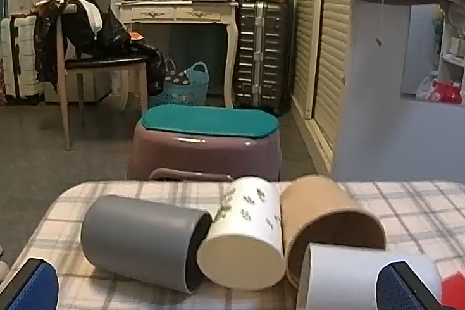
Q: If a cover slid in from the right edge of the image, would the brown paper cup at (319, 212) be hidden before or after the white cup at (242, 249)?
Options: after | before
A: before
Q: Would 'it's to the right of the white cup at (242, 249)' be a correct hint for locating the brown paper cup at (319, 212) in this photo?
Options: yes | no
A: yes
